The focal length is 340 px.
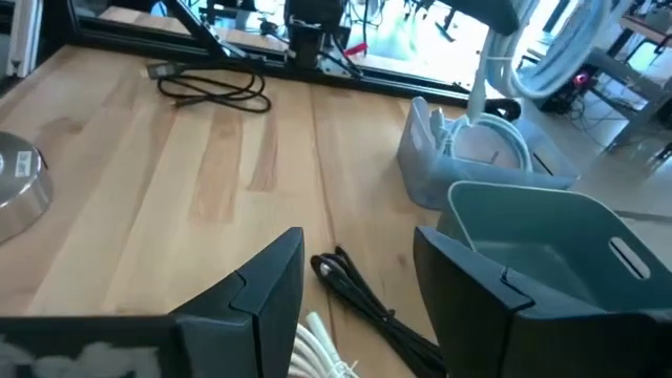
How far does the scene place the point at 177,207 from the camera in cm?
33.6

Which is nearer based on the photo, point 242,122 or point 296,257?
point 296,257

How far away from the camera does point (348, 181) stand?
42.7 cm

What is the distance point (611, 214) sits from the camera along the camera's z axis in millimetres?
370

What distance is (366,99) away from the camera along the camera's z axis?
0.599 meters

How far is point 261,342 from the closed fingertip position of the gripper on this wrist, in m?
0.053

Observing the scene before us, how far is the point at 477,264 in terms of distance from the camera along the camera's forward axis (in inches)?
3.20

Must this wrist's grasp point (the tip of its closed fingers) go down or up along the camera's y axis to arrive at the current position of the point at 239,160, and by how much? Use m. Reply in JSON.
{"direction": "up", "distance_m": 0.050}

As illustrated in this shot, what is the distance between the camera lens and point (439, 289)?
91 mm

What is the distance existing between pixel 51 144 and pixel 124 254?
171 mm

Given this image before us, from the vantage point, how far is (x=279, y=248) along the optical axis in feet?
0.293

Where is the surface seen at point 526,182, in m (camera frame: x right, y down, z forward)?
(0.225, -0.005, 0.403)

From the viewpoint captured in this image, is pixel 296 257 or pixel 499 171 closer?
pixel 296 257

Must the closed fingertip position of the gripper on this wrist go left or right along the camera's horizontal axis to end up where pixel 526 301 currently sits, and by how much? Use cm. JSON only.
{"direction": "right", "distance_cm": 2.5}

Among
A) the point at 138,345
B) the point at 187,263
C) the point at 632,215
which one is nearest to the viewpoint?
the point at 138,345

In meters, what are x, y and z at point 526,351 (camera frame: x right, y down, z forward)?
(0.033, 0.029, 0.059)

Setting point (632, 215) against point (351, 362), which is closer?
point (351, 362)

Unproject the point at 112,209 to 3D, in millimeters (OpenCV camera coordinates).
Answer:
(-206, 21, 317)

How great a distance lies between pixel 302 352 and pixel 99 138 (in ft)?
1.057

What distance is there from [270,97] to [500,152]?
1.119ft

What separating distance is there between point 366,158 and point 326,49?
238 mm

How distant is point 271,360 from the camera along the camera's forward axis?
70mm

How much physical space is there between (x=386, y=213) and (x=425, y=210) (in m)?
0.054

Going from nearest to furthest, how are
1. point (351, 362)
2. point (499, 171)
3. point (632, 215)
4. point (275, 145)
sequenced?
1. point (351, 362)
2. point (499, 171)
3. point (275, 145)
4. point (632, 215)

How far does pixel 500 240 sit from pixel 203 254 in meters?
0.327

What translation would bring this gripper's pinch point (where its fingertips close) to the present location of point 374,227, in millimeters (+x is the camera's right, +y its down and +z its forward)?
(32, 26, 270)

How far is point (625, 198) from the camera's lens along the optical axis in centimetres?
221.3
